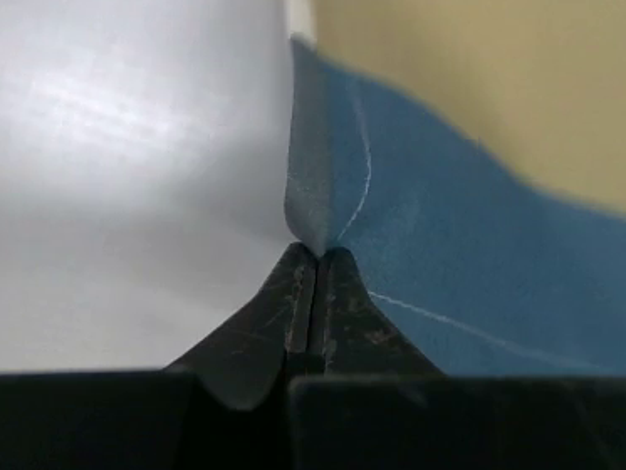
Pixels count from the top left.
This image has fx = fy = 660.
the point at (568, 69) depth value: 9in
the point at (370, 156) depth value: 8in
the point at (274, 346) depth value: 4in
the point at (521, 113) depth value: 9in
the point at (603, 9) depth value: 9in
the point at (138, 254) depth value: 8in
